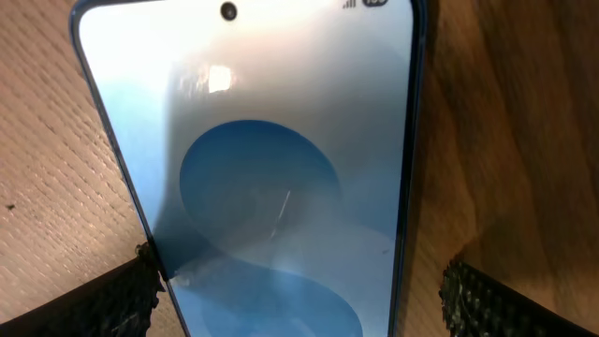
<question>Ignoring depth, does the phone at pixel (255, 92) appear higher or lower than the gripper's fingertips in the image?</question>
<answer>higher</answer>
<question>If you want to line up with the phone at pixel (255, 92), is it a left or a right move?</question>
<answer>left</answer>
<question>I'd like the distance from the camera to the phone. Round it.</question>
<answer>about 7 centimetres</answer>
